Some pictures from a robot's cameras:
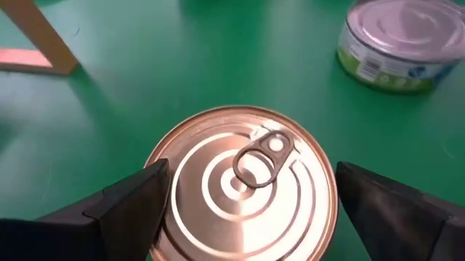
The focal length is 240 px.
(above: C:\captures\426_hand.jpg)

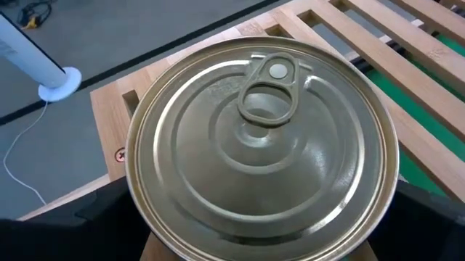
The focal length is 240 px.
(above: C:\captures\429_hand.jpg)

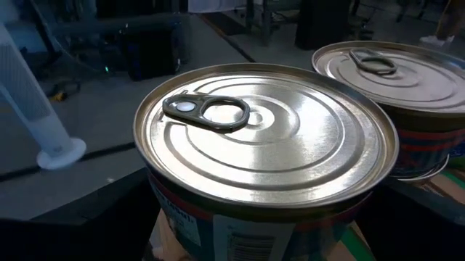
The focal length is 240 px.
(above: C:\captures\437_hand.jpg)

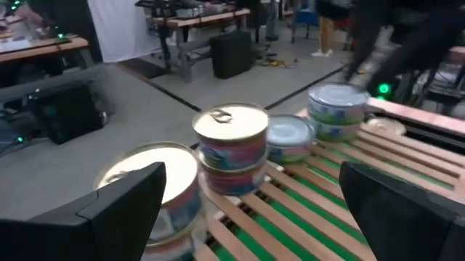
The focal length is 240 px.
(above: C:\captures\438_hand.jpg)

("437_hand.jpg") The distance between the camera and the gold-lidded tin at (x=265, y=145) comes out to eighty-one millimetres.
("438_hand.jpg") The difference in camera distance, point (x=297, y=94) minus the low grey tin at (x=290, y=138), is two thousand five hundred fifty-four millimetres.
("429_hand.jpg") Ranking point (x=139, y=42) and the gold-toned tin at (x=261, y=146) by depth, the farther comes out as point (x=139, y=42).
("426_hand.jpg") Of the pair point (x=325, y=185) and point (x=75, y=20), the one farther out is point (x=75, y=20).
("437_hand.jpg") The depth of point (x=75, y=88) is two thousand four hundred fifteen millimetres.
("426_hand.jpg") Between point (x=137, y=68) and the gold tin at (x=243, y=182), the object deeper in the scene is point (x=137, y=68).
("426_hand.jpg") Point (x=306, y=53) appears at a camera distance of one hundred sixty-seven millimetres.
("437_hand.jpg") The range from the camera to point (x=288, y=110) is ninety-six millimetres.
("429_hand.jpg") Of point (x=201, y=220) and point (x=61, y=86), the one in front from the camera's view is point (x=201, y=220).
